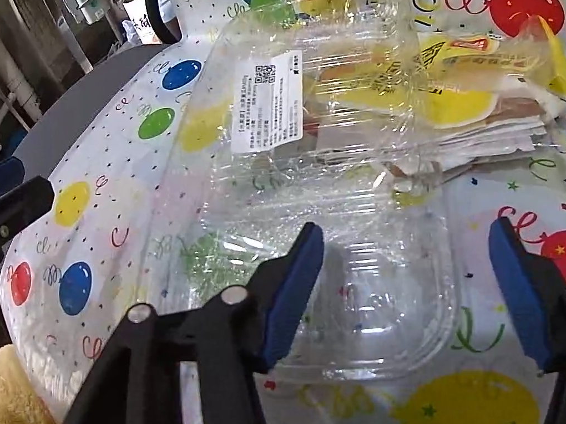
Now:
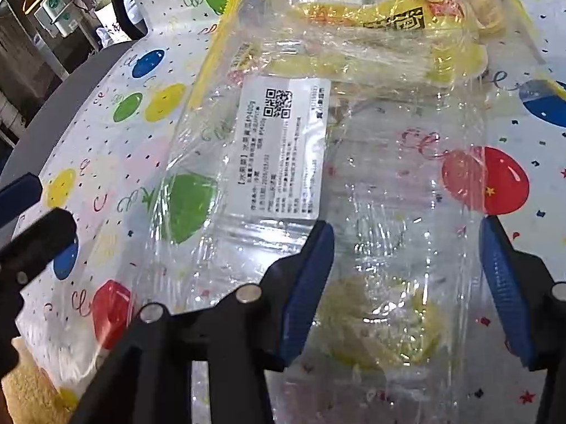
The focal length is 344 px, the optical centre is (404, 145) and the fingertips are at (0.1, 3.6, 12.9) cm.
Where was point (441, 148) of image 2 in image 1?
[539, 229]
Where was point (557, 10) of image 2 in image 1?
out of view
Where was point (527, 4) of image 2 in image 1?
out of view
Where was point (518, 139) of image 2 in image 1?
out of view
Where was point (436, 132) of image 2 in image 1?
[533, 211]
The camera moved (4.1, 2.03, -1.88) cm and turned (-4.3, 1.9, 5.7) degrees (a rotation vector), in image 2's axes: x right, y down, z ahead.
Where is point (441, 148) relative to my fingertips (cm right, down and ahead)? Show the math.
Same point in image 1: (539, 229)
Lens distortion: too large to triangulate
Depth ≈ 16.7 cm
Right of the camera = (x − centre x) × depth ÷ focal length = (441 − 404) × 16.7 ÷ 344 = 1.8 cm
Down from the camera = (y − centre y) × depth ÷ focal length = (148 − 145) × 16.7 ÷ 344 = 0.1 cm
Offset = (right, down, depth) − fingertips = (1.8, 0.1, 16.7) − (0.1, 3.6, 12.9) = (1.7, -3.5, 3.8) cm
Would closing now pinch that exact spot? no
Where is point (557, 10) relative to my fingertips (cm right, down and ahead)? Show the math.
Same point in image 1: out of view, so can't triangulate
Depth ≈ 22.3 cm
Right of the camera ≈ 11.4 cm
Down from the camera ≈ -10.0 cm
Offset = (right, down, depth) − fingertips = (11.4, -10.0, 22.3) − (0.1, 3.6, 12.9) = (11.3, -13.6, 9.4) cm
Would closing now pinch that exact spot? no
